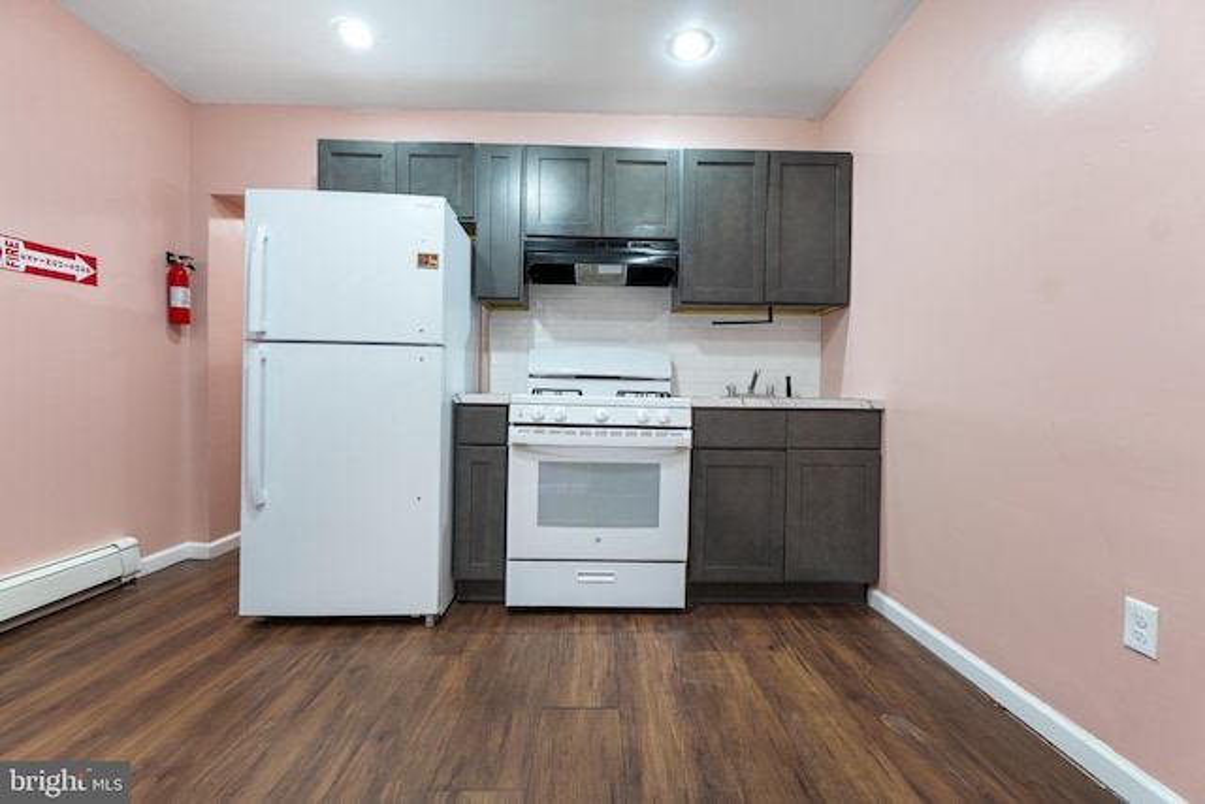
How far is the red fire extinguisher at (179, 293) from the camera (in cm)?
260.5
